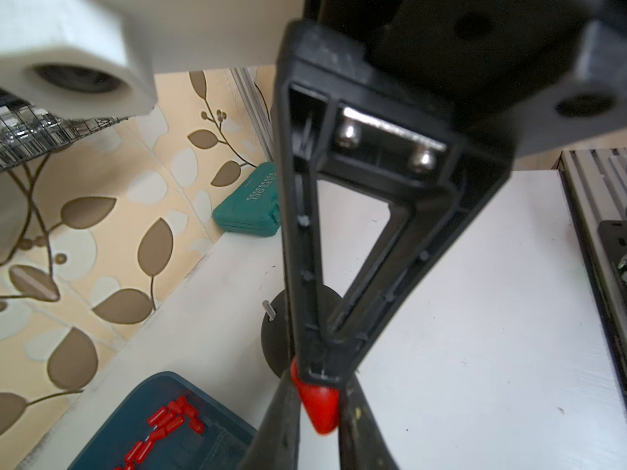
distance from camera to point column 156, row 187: 56 centimeters
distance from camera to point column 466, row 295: 37 centimeters
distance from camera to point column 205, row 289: 55 centimeters
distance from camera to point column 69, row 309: 45 centimeters
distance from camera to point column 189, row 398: 36 centimeters
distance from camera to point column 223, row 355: 42 centimeters
